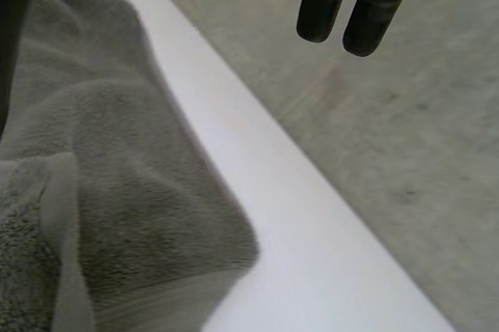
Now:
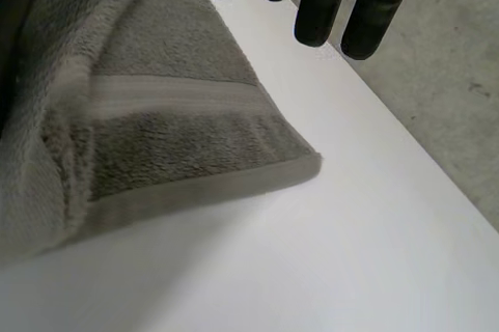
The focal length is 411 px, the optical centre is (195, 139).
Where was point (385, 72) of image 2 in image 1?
[442, 277]
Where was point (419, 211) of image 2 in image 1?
out of view
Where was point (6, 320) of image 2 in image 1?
out of view
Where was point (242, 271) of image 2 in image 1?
out of view
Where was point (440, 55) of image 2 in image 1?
out of view
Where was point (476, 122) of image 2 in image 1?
out of view
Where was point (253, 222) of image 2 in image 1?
out of view
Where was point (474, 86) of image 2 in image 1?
out of view
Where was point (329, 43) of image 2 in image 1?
[373, 235]
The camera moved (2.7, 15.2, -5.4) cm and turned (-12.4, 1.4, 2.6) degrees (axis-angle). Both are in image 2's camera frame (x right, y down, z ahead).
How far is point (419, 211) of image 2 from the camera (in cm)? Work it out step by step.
Match in image 1: out of view, so can't triangulate
Estimated depth ~ 45.1 cm
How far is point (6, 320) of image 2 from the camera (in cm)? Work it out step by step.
Match in image 1: out of view, so can't triangulate
Estimated depth ~ 17.7 cm
